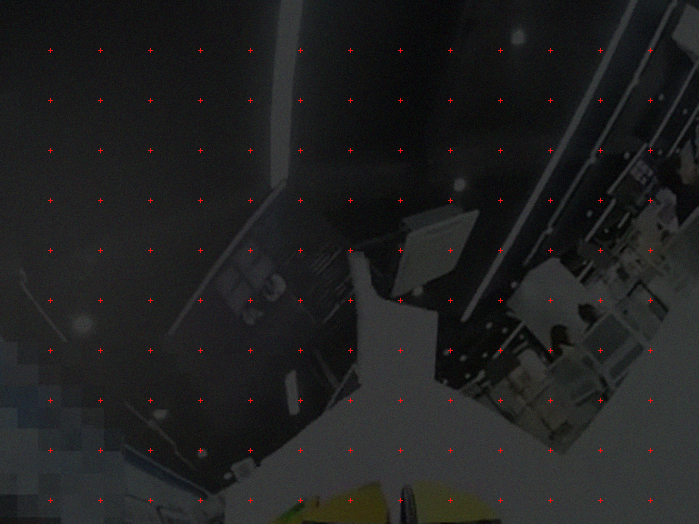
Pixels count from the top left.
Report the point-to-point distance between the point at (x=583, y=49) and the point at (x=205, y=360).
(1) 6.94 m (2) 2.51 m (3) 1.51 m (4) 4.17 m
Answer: 4
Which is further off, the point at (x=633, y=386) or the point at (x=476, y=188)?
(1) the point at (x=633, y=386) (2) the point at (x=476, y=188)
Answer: 2
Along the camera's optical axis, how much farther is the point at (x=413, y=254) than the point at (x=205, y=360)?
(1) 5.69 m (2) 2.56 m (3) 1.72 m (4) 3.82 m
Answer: 2
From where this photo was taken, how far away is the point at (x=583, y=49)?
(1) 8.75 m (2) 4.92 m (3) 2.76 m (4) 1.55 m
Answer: 3
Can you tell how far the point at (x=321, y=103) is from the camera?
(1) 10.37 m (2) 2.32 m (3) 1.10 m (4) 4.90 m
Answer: 2
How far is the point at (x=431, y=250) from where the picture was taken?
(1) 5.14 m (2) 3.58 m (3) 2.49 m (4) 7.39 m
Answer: 2
